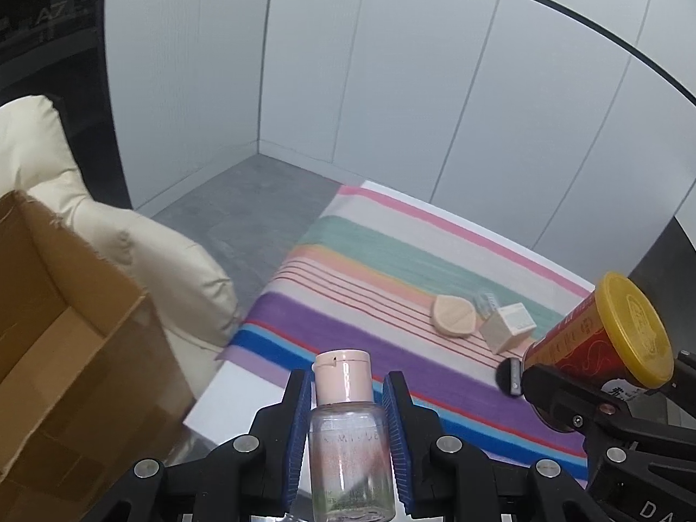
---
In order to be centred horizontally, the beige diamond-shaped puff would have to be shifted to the left.
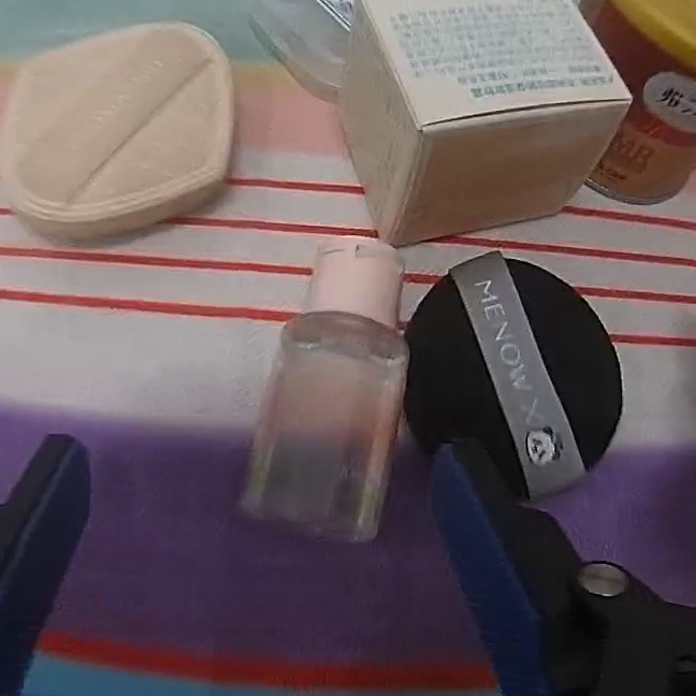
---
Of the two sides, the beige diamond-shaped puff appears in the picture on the left.
